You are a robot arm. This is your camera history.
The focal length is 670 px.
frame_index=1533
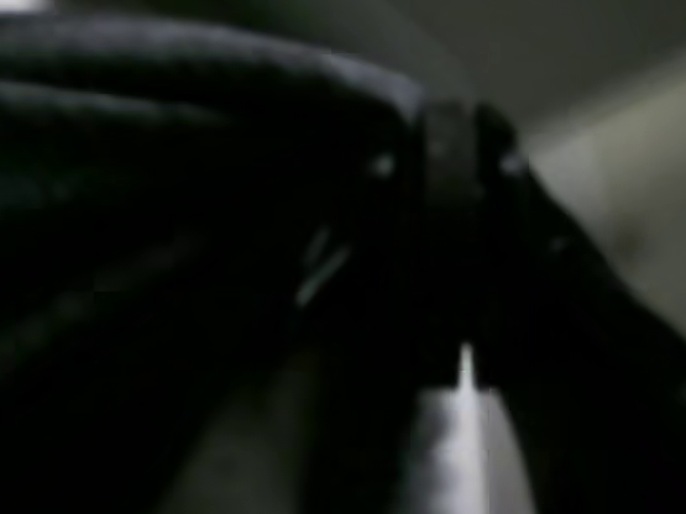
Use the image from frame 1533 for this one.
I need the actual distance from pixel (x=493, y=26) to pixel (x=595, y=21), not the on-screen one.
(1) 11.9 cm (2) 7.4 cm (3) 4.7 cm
2
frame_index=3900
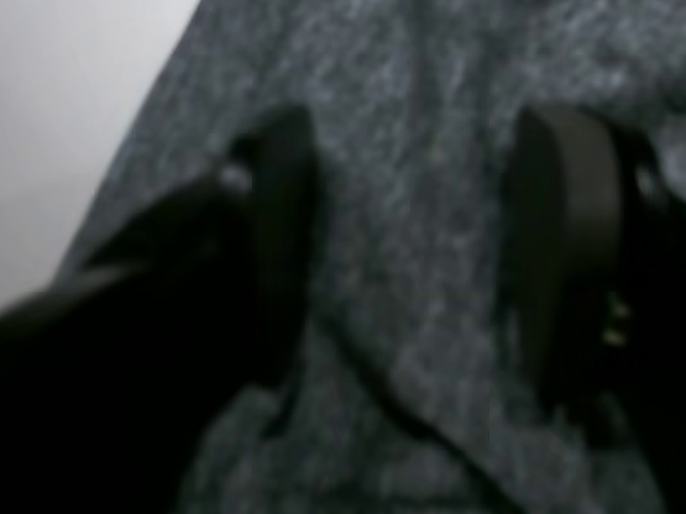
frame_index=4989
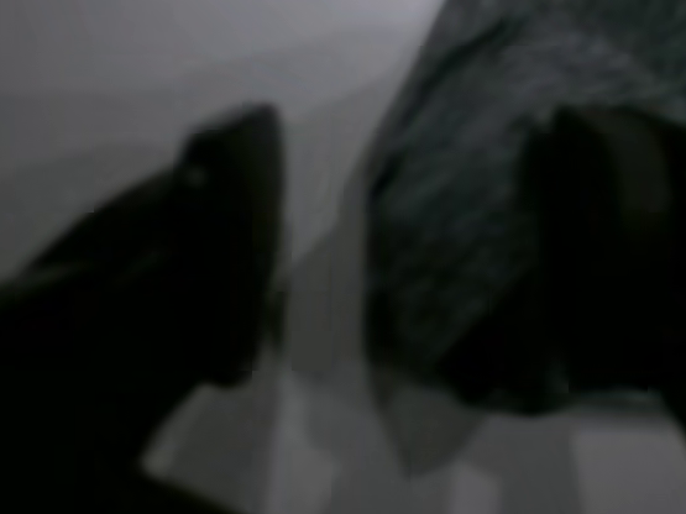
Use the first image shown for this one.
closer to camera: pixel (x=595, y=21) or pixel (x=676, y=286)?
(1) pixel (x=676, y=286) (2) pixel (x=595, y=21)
2
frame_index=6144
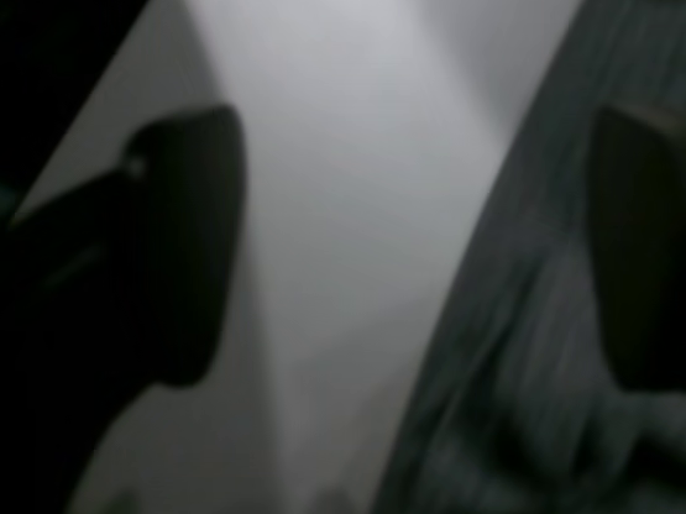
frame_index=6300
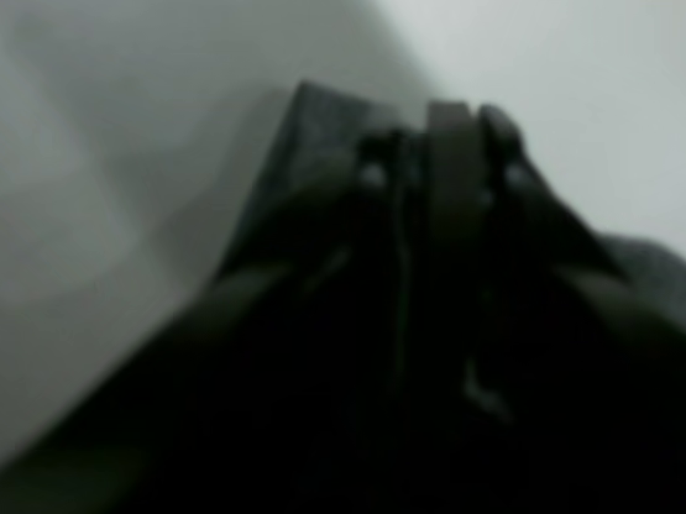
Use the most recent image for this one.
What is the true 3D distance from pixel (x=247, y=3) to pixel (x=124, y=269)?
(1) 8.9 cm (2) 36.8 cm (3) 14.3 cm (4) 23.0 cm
1
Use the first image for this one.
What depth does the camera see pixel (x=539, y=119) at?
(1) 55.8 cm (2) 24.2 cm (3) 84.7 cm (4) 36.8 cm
1
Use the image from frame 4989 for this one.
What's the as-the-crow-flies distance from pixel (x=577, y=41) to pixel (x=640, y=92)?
1.8 cm
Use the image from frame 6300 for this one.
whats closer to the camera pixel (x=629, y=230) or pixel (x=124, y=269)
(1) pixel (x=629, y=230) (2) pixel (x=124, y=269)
2
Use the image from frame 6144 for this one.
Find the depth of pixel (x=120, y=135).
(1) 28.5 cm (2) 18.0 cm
1
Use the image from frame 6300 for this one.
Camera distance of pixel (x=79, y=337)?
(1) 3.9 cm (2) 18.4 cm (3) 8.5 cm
2
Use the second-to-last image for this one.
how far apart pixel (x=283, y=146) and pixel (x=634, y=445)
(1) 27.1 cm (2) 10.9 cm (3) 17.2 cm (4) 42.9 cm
3
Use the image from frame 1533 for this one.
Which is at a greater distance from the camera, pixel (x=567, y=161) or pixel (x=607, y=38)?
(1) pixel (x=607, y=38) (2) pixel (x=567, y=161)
2
